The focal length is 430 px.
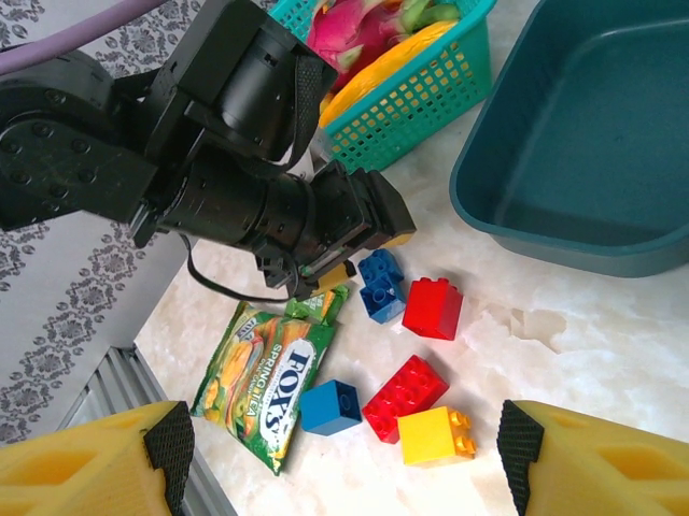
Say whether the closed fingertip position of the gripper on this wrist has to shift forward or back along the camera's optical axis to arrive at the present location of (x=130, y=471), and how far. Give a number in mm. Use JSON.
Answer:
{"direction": "back", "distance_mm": 25}

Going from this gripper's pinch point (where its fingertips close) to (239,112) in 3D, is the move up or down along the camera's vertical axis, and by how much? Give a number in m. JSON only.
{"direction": "up", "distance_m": 0.107}

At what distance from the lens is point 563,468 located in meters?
0.07

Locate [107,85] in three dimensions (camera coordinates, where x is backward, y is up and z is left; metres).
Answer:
(-0.195, 0.083, 0.111)

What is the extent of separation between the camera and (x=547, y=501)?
0.07m

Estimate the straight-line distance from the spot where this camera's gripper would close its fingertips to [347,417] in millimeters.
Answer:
262

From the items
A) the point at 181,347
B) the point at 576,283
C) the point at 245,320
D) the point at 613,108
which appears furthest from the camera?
the point at 181,347

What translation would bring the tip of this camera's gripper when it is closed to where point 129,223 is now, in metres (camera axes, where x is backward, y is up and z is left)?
(-0.110, 0.054, 0.104)

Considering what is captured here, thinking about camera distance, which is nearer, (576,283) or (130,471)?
(130,471)

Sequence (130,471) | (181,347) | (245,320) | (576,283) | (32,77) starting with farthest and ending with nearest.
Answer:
1. (181,347)
2. (245,320)
3. (576,283)
4. (32,77)
5. (130,471)

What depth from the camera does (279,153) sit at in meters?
0.22

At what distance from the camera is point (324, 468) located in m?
0.36

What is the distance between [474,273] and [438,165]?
132 millimetres

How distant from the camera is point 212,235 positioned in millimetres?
241

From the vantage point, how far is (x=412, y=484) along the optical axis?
0.31 meters

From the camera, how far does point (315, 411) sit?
0.35 meters

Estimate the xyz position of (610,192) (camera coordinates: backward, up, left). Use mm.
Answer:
(-309, 51, -196)

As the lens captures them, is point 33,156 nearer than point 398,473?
Yes

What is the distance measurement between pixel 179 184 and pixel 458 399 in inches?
9.51

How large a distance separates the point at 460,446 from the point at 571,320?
115mm

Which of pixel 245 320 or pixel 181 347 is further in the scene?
pixel 181 347

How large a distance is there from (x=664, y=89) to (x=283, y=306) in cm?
38.9

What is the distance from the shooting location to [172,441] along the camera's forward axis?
0.274 feet

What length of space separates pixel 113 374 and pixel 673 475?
28.40 inches

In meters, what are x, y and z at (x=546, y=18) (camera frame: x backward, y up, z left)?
(-0.349, 0.203, -0.168)

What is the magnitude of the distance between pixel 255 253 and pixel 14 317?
523 millimetres

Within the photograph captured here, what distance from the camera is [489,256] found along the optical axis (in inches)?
13.74
